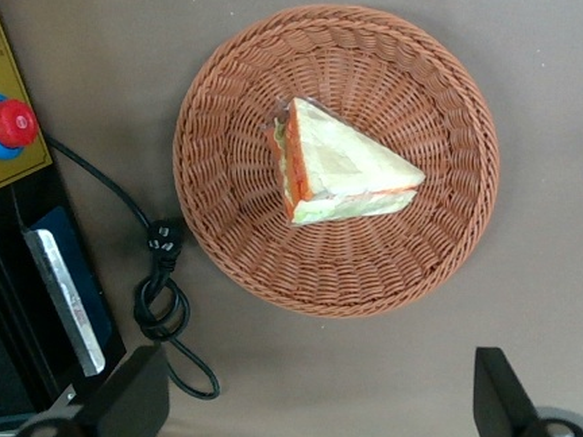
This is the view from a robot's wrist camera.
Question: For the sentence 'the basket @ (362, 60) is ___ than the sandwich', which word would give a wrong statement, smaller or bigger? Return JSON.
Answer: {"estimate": "smaller"}

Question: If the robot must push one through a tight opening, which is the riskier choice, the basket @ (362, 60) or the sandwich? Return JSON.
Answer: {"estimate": "the basket"}

